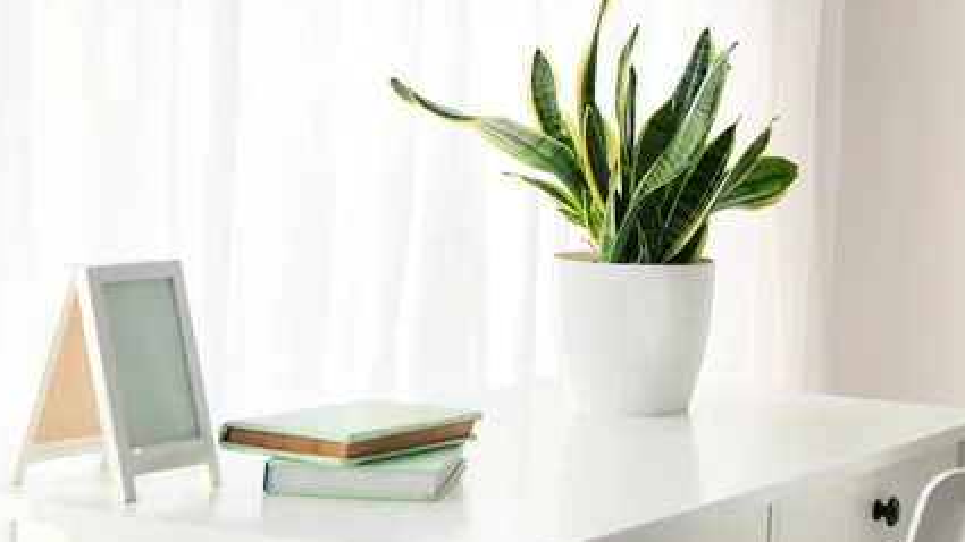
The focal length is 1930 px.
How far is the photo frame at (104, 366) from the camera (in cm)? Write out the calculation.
Endpoints: (125, 263), (126, 502)
Actual size ≈ 20.1 cm
Apparent size = sqrt((126 - 125)^2 + (502 - 263)^2) = 239 px
Depth = focal length * actual size / apparent size = 1930 * 20.1 / 239 = 162.3 cm
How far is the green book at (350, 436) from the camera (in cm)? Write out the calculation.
Endpoints: (217, 431), (474, 431)
Actual size ≈ 21.9 cm
Apparent size = 474 - 217 = 257 px
Depth = focal length * actual size / apparent size = 1930 * 21.9 / 257 = 164.5 cm
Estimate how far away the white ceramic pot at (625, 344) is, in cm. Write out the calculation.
Endpoints: (635, 264), (635, 416)
Actual size ≈ 16.3 cm
Apparent size = 416 - 264 = 152 px
Depth = focal length * actual size / apparent size = 1930 * 16.3 / 152 = 207.0 cm
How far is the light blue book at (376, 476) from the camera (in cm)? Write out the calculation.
Endpoints: (263, 483), (463, 468)
Actual size ≈ 16.7 cm
Apparent size = sqrt((463 - 263)^2 + (483 - 468)^2) = 201 px
Depth = focal length * actual size / apparent size = 1930 * 16.7 / 201 = 160.4 cm
